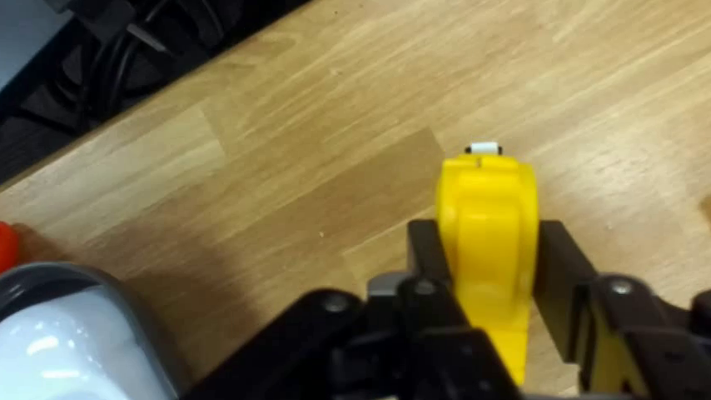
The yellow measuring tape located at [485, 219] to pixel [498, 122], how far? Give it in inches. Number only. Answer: 2.8
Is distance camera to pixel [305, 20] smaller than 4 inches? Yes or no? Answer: no
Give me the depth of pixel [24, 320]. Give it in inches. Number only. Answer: 7.7
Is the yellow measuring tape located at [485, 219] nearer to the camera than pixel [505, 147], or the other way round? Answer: yellow measuring tape located at [485, 219]
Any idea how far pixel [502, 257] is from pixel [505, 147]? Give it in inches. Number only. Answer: 2.7
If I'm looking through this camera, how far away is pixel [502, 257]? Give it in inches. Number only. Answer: 6.4
